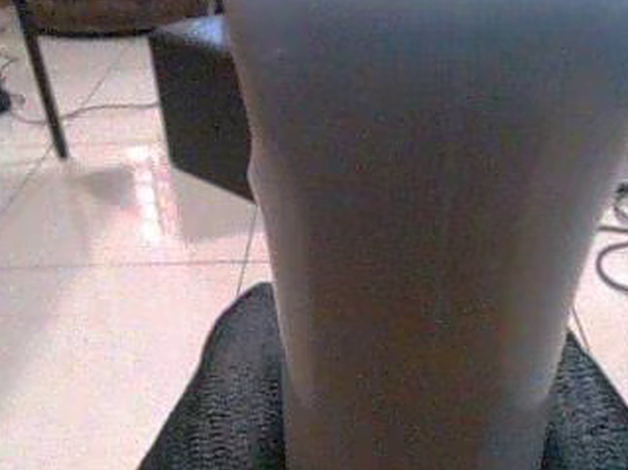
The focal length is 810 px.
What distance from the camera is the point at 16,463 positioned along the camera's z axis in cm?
96.5

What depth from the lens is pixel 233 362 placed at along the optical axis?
0.223 ft

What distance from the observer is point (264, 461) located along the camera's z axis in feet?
0.200

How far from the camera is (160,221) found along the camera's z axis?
1.438 m

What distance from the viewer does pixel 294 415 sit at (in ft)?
0.197

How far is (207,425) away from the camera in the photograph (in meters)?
0.062

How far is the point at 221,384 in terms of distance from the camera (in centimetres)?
6.6

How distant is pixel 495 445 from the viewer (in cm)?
5.4
